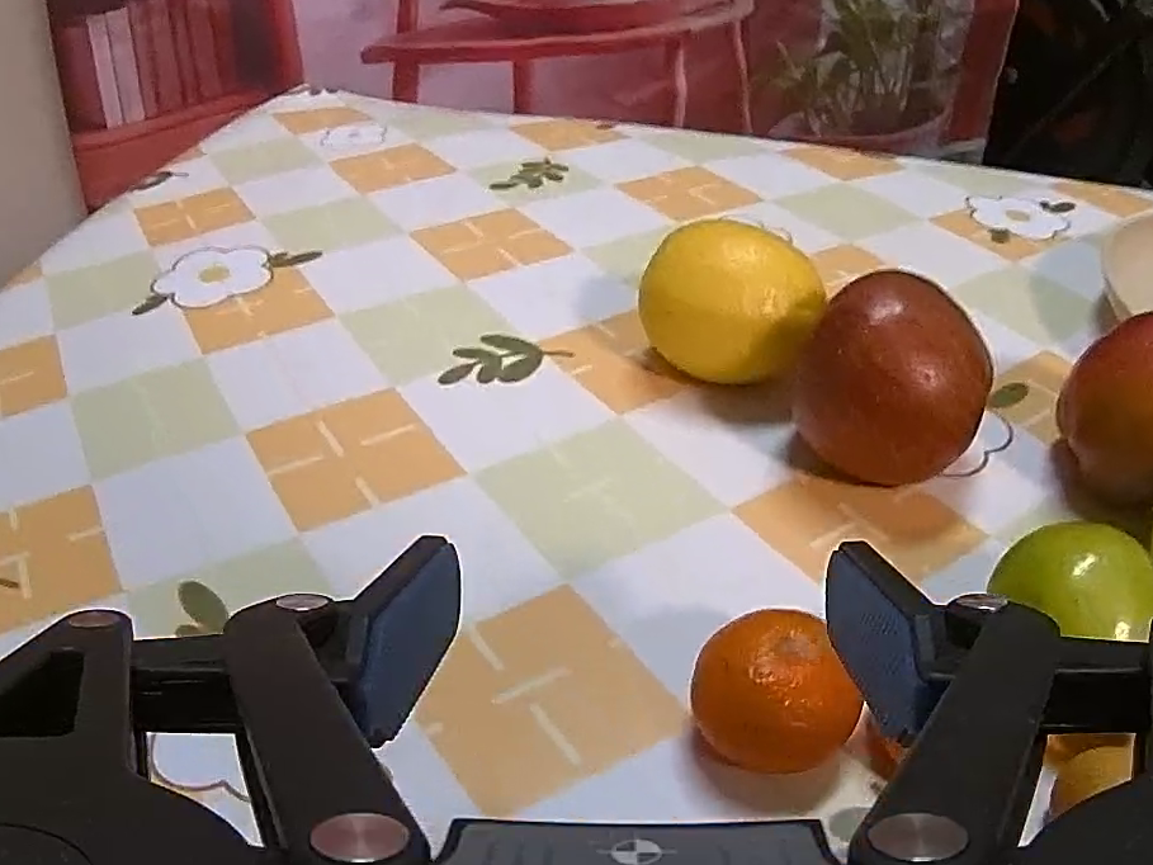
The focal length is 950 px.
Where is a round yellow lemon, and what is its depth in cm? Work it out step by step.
Position in the image: (731, 298)
Endpoints: (686, 373), (767, 231)
Size in the image = √((767 − 686)² + (373 − 231)²) = 163 px
Physical size ≈ 5.5 cm
Distance from the camera = focal length × physical size / size in the image = 950 × 5.5 / 163 = 32.1 cm
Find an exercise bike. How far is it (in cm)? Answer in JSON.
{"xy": [1090, 104], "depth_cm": 133.3}
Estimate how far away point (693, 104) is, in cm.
107.7
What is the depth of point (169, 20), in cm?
70.6
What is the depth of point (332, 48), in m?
0.812
